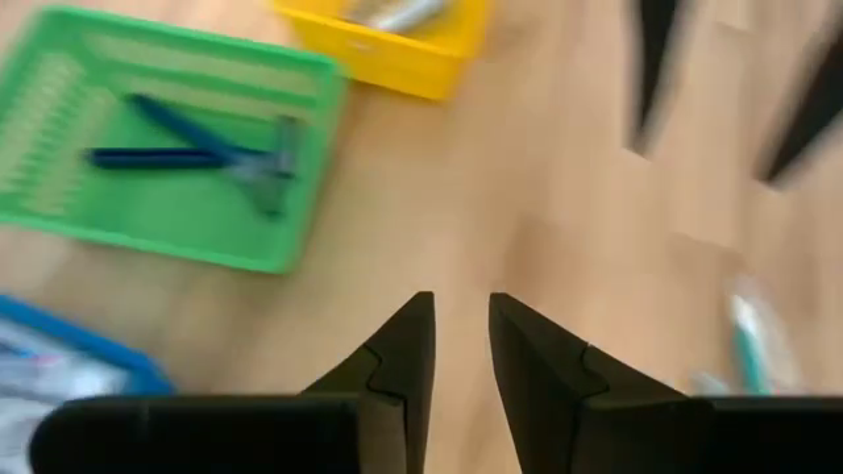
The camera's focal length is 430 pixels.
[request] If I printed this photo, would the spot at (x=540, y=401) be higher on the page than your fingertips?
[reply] no
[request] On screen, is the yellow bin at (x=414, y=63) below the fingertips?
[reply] no
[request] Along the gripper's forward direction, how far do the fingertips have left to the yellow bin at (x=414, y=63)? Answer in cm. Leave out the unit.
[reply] 15.8
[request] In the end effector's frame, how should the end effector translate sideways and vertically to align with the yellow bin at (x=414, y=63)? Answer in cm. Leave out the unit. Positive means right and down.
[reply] -1.7, -6.7
